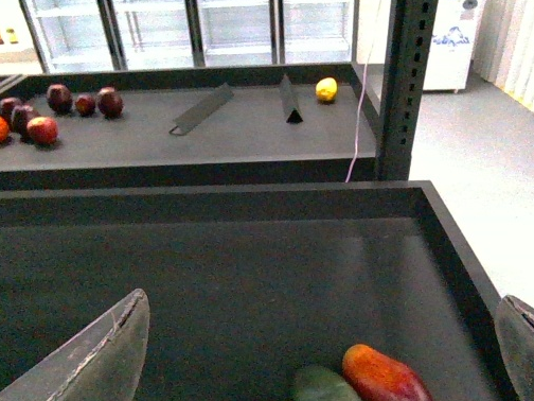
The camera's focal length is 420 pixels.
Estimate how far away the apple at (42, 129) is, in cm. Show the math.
True size ≈ 7.3 cm
Endpoints: (42, 117), (42, 143)
Size in the image = 143 - 117 = 26 px
Depth = focal length × true size / size in the image = 420 × 7.3 / 26 = 117.9 cm
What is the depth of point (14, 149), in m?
1.13
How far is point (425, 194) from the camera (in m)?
0.80
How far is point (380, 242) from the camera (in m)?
0.78
